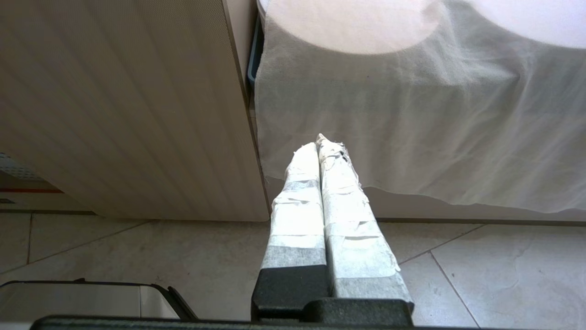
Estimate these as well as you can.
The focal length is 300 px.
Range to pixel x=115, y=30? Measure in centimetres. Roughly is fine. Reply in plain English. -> The camera sees pixel x=115, y=30 at a depth of 27 centimetres.
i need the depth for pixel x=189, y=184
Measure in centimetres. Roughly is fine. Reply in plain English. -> Pixel x=189, y=184 lies at roughly 54 centimetres from the camera.
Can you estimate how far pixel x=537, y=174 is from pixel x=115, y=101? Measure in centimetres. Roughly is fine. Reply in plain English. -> The segment joining pixel x=115, y=101 and pixel x=537, y=174 has a length of 64 centimetres.
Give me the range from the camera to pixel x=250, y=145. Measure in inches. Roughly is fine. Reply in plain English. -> Along the camera's viewing axis, pixel x=250, y=145 is 17 inches out.
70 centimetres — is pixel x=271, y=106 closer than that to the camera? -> yep
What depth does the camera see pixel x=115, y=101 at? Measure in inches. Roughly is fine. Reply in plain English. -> In camera coordinates, pixel x=115, y=101 has a depth of 14 inches.
